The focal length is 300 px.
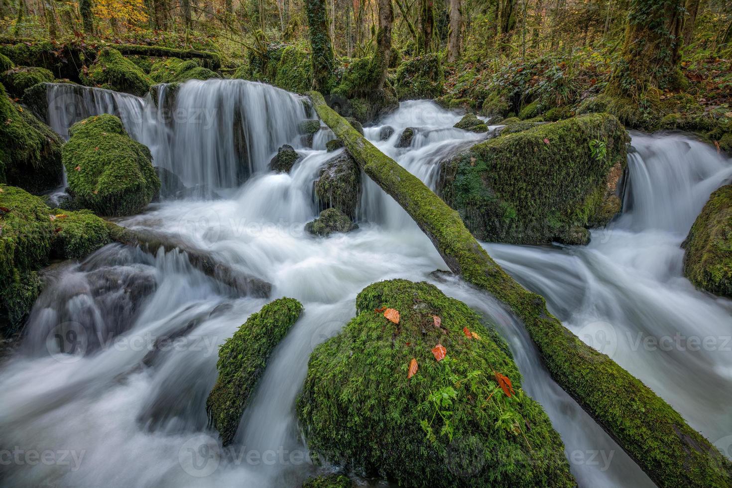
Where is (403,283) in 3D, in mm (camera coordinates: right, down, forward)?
(323, 340, 2594)

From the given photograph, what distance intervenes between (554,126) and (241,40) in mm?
14036

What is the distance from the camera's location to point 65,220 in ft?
12.7

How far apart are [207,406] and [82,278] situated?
7.91 ft

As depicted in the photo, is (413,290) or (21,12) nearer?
(413,290)

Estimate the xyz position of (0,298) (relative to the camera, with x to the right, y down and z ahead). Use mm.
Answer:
(-3459, 516, 2861)

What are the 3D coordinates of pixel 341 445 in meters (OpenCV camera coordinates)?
(-0.15, 1.26, 1.89)

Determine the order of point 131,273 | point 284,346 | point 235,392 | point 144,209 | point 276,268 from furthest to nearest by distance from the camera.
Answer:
point 144,209
point 276,268
point 131,273
point 284,346
point 235,392

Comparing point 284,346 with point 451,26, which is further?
point 451,26

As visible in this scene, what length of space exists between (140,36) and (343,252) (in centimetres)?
1616

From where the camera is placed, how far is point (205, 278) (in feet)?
13.1

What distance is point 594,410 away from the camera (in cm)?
186

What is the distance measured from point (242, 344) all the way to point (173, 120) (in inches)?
308

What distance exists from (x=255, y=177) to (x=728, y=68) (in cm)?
1206

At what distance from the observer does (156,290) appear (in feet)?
12.3

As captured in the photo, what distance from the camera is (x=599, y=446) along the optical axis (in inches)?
86.4

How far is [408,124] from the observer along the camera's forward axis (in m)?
10.2

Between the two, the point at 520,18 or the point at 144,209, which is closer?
the point at 144,209

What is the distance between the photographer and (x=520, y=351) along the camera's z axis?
257 cm

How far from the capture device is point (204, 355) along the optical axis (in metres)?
2.98

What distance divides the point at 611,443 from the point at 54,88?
11.7 m

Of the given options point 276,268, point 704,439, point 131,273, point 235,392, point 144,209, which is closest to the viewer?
point 704,439

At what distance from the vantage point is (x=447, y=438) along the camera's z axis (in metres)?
1.60
